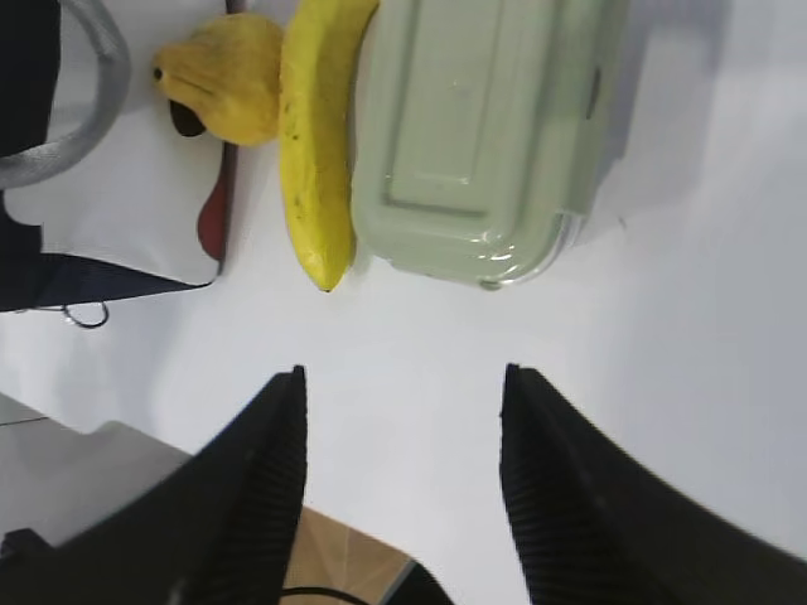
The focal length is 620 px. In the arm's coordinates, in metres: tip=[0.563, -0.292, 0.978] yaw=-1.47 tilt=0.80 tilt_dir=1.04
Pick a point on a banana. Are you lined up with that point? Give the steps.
Banana: at (325, 30)
Where the gripper would land if it went straight down: (653, 346)
Error right in the picture ≈ -0.155 m
Error up in the picture ≈ 0.157 m
Picture right, in the arm's axes = (cos(yaw), sin(yaw)) = (cos(-1.47), sin(-1.47)) = (0.101, -0.995)
Picture up, in the arm's axes = (-sin(yaw), cos(yaw)) = (0.995, 0.101)
Move = error right × picture right + error up × picture up = -0.155 × (0.101, -0.995) + 0.157 × (0.995, 0.101) = (0.141, 0.170) m
Target = tip + move = (0.563, -0.292) + (0.141, 0.170) = (0.704, -0.122) m
Distance to move = √(0.141² + 0.170²) = 0.221 m
Lined up (within 0.02 m)? 0.221 ≥ 0.02, so no
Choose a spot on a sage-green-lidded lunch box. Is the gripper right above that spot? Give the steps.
Sage-green-lidded lunch box: at (488, 95)
Where the gripper would land if it went straight down: (653, 346)
Error right in the picture ≈ -0.042 m
Error up in the picture ≈ 0.096 m
Picture right, in the arm's axes = (cos(yaw), sin(yaw)) = (cos(-1.47), sin(-1.47)) = (0.101, -0.995)
Picture up, in the arm's axes = (-sin(yaw), cos(yaw)) = (0.995, 0.101)
Move = error right × picture right + error up × picture up = -0.042 × (0.101, -0.995) + 0.096 × (0.995, 0.101) = (0.091, 0.051) m
Target = tip + move = (0.563, -0.292) + (0.091, 0.051) = (0.654, -0.241) m
Distance to move = √(0.091² + 0.051²) = 0.104 m
Lined up (within 0.02 m)? 0.104 ≥ 0.02, so no
